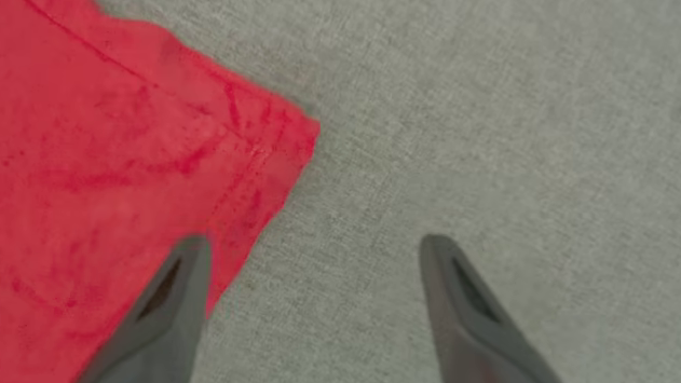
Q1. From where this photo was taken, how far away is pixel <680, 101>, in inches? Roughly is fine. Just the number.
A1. 8

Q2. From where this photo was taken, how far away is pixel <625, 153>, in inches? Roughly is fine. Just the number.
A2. 8

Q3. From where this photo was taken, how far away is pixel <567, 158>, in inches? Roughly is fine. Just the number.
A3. 8

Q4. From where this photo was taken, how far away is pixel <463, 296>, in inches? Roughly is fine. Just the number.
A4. 3

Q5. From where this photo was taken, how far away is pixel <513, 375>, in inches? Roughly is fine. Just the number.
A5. 3

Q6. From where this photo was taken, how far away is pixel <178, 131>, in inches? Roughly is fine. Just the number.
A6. 6

